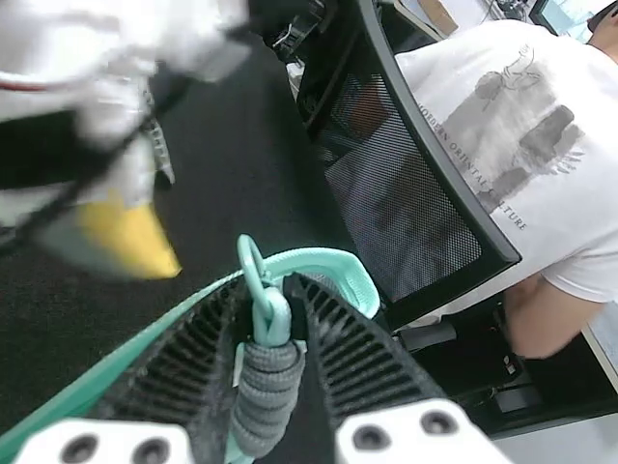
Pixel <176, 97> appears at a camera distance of fifty-five centimetres.
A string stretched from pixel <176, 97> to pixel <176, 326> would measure fifty centimetres.
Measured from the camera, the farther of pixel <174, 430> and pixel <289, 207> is pixel <289, 207>.
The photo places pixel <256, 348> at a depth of twelve centimetres.
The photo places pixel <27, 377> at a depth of twenty-nine centimetres.
